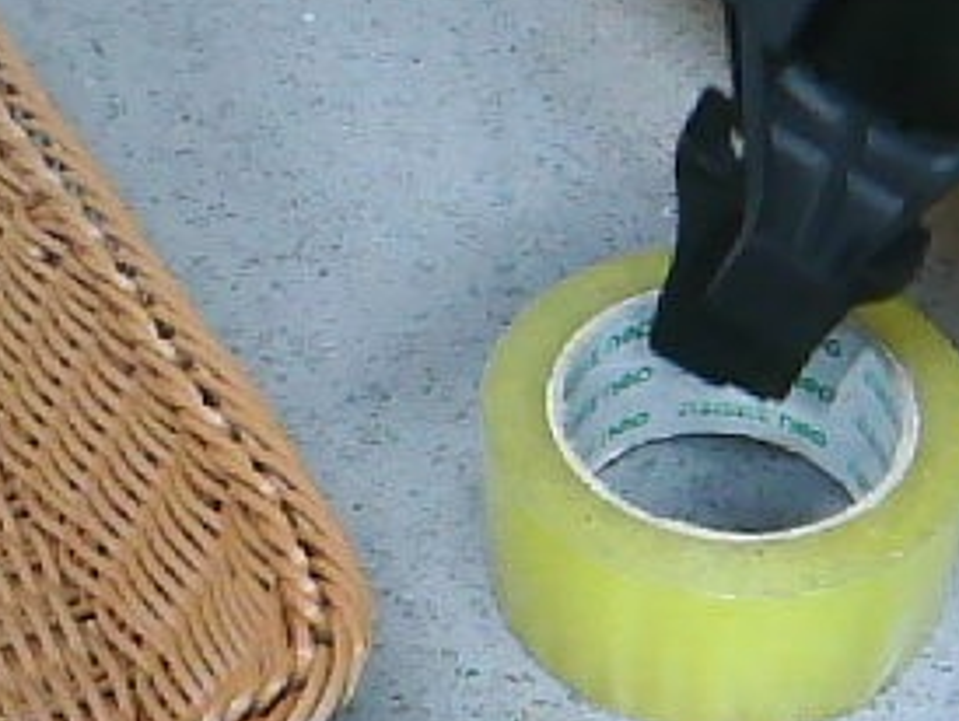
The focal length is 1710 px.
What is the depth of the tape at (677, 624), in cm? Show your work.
Physical span ≈ 10.0 cm
Opposite edges: (488, 458), (956, 547)
Apparent span = √((956 − 488)² + (547 − 458)²) = 476 px
Depth = focal length × physical span ÷ apparent span = 1710 × 10.0 ÷ 476 = 35.9 cm
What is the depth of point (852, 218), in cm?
32.1
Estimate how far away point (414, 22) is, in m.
0.555
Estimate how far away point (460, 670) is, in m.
0.380
